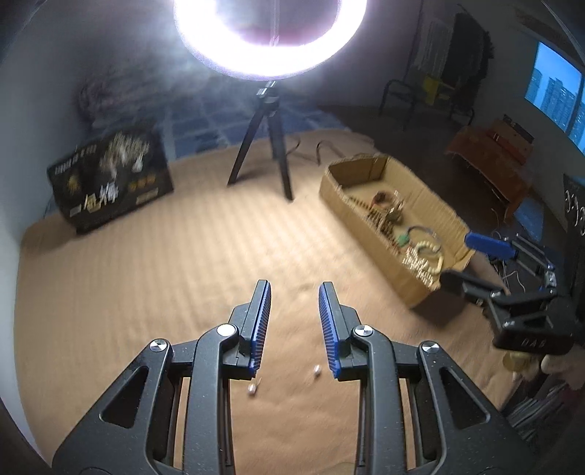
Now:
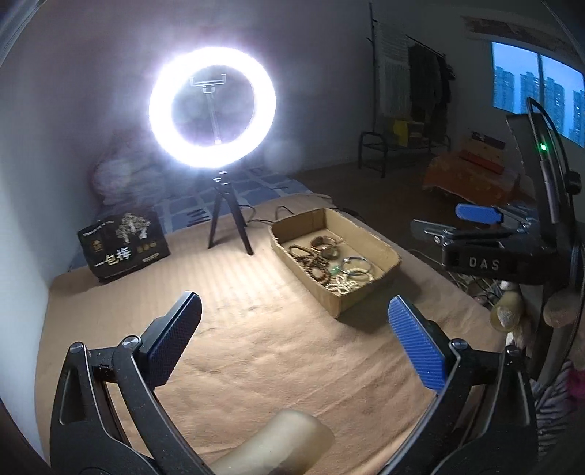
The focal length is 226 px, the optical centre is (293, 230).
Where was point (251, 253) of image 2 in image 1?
[291, 199]
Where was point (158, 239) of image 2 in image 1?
[158, 171]
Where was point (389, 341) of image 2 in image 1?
[456, 340]
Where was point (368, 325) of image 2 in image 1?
[439, 318]
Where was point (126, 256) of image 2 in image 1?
[113, 197]
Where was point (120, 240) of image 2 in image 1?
[104, 175]
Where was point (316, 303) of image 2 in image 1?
[385, 284]
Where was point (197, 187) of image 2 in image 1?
[208, 107]
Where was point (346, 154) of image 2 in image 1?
[368, 97]
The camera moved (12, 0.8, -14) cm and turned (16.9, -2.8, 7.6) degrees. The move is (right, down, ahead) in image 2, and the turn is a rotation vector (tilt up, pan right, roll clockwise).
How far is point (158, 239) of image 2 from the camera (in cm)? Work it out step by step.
Match in image 1: (158, 171)
Lens distortion: too large to triangulate
Depth by eye ≈ 50.9 cm
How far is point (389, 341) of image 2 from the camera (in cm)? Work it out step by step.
Match in image 1: (456, 340)
Lens distortion: too large to triangulate
Depth by eye ≈ 31.4 cm
